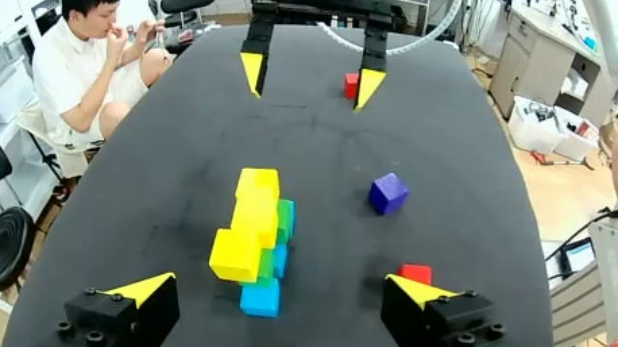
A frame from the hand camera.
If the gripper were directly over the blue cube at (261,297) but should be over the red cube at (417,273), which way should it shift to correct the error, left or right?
right
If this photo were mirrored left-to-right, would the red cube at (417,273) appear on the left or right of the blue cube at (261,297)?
left
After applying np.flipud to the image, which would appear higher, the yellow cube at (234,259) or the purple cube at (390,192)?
the yellow cube
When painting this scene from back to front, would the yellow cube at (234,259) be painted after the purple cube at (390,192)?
yes
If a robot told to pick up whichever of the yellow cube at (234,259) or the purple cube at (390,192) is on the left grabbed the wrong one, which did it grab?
the purple cube
